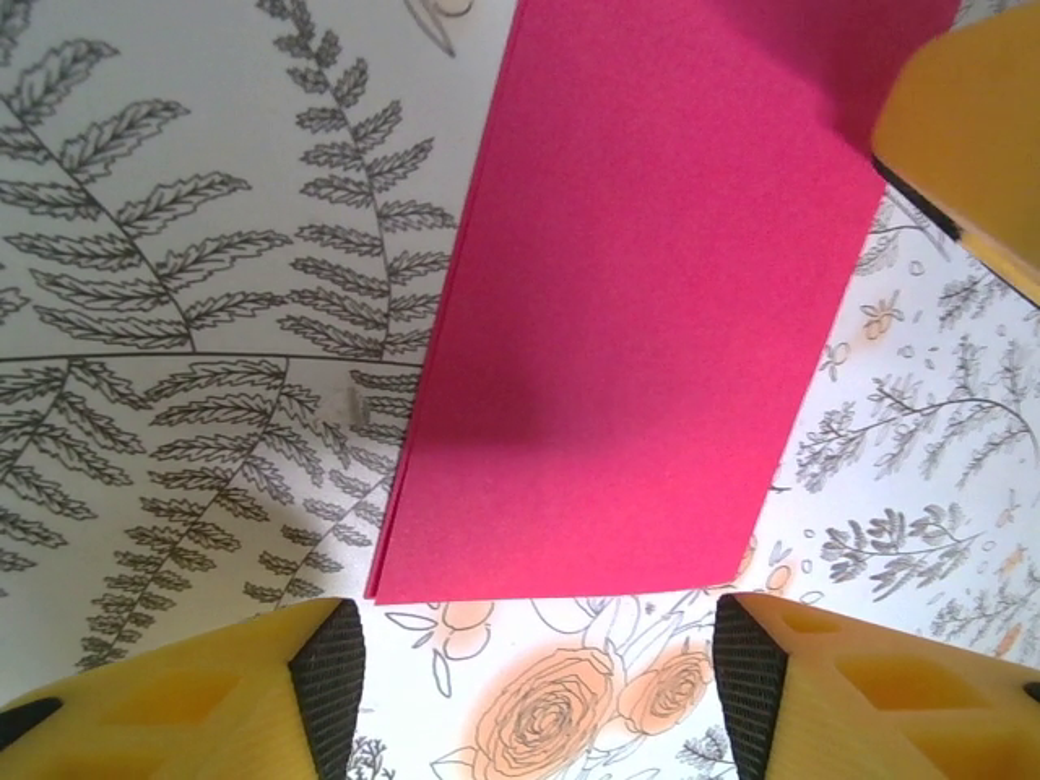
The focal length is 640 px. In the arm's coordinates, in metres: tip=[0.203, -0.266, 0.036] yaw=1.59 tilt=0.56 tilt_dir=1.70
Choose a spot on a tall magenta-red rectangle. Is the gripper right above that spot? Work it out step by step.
Tall magenta-red rectangle: at (676, 187)
Going straight down, the gripper lands at: (465, 542)
Offset right in the picture ≈ 0.044 m
Offset up in the picture ≈ 0.057 m
Picture right, in the arm's axes = (cos(yaw), sin(yaw)) = (cos(1.59), sin(1.59)) = (-0.019, 1.000)
Picture up, in the arm's axes = (-sin(yaw), cos(yaw)) = (-1.000, -0.019)
Move = offset right · picture right + offset up · picture up = 0.044 · (-0.019, 1.000) + 0.057 · (-1.000, -0.019) = (-0.058, 0.043) m
New position = tip + move = (0.203, -0.266) + (-0.058, 0.043) = (0.145, -0.223) m
Distance to move = √((-0.058)² + 0.043²) = 0.072 m
Lined up (within 0.02 m)? 0.072 ≥ 0.02, so no
